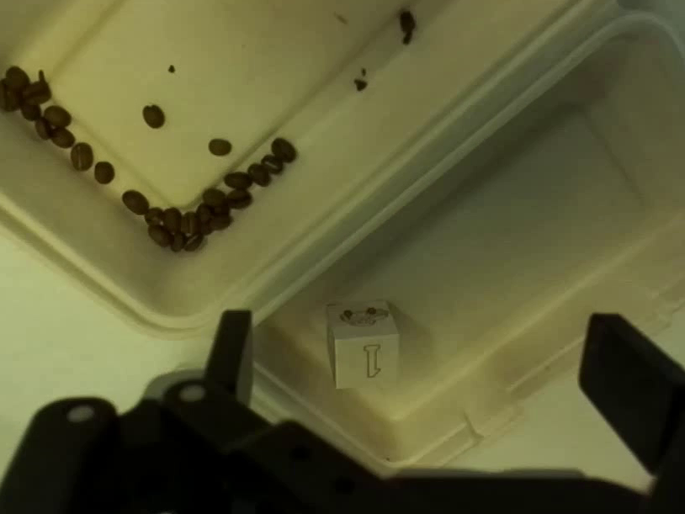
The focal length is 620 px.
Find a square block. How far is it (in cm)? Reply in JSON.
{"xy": [364, 347], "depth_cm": 28.3}
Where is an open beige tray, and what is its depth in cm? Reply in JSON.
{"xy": [513, 241], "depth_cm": 30.1}
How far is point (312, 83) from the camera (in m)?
0.260
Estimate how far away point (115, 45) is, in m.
0.247
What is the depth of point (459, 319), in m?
0.319
